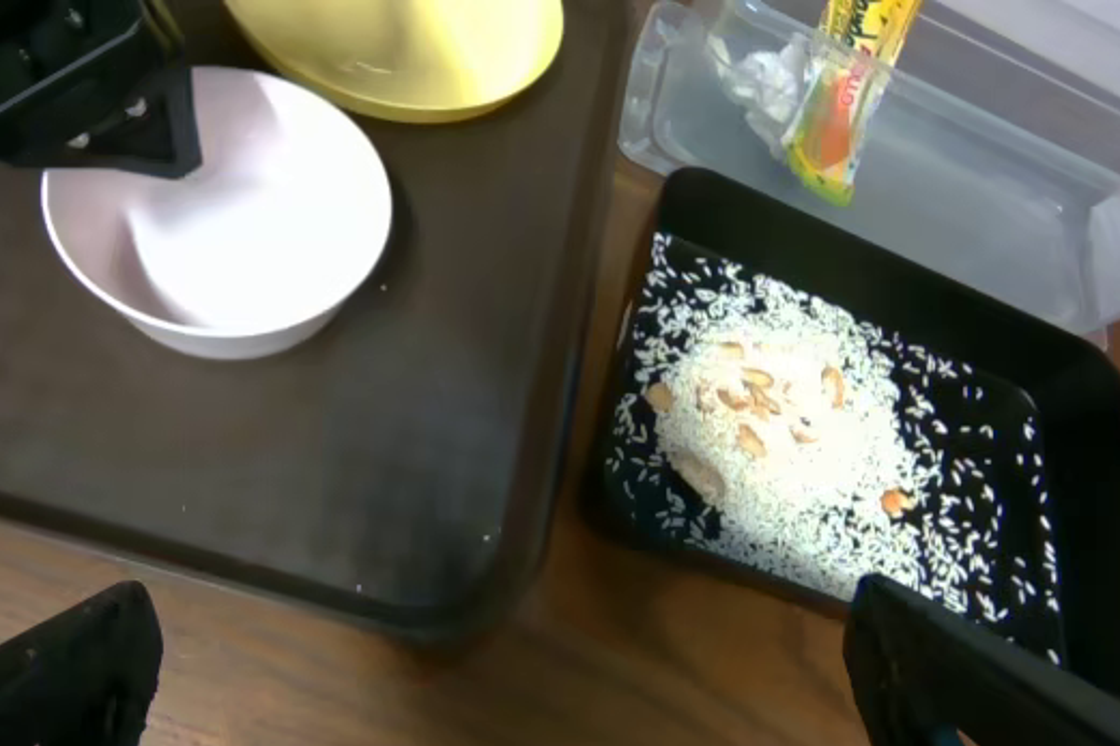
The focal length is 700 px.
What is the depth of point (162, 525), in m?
0.247
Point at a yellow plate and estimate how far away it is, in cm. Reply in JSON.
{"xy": [415, 61], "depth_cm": 36.6}
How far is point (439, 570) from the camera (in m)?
0.267
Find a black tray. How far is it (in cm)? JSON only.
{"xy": [1112, 635], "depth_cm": 31.5}
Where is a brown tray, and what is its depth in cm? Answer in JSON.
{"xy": [329, 474], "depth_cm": 27.0}
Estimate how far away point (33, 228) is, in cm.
27.8
